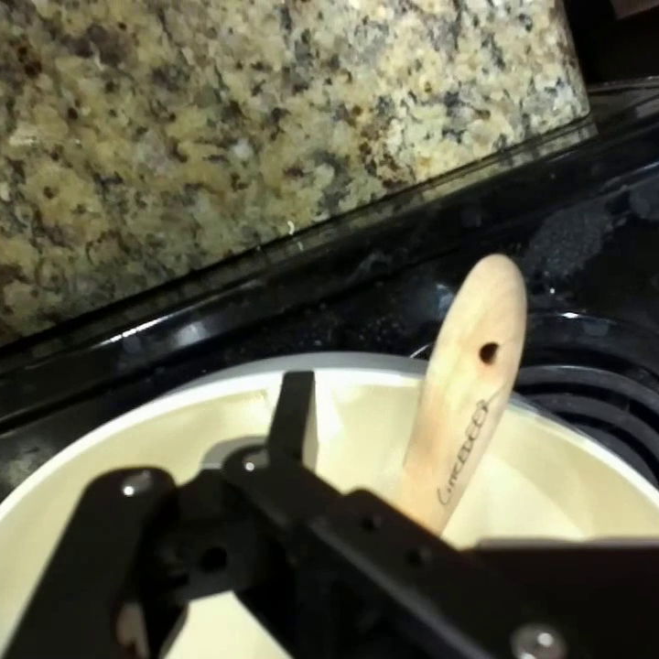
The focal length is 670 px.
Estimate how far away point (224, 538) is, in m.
0.11
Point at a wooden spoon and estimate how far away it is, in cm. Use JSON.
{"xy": [459, 412], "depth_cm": 17.2}
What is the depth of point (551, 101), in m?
0.28
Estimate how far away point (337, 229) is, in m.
0.26
